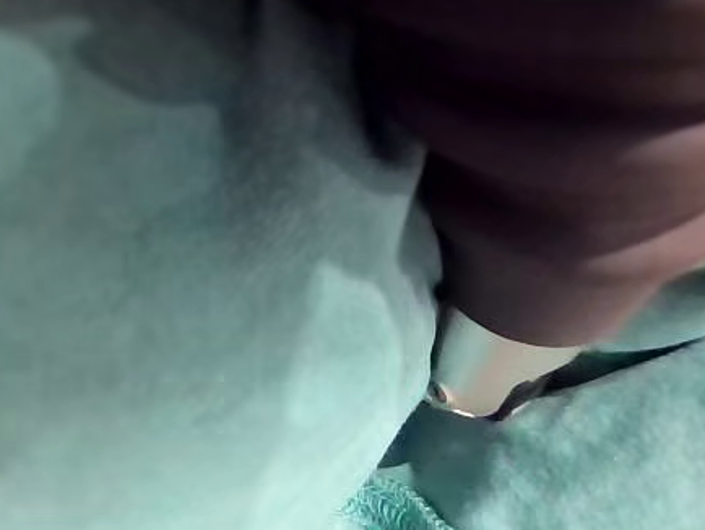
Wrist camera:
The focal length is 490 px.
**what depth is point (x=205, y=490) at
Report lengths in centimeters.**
approximately 6.6 cm

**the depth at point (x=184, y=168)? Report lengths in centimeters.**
approximately 6.3 cm

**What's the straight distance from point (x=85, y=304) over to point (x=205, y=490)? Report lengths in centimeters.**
approximately 2.9 cm

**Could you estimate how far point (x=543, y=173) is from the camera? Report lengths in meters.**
approximately 0.067 m

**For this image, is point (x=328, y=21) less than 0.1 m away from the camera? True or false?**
true

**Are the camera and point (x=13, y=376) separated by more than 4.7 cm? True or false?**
true

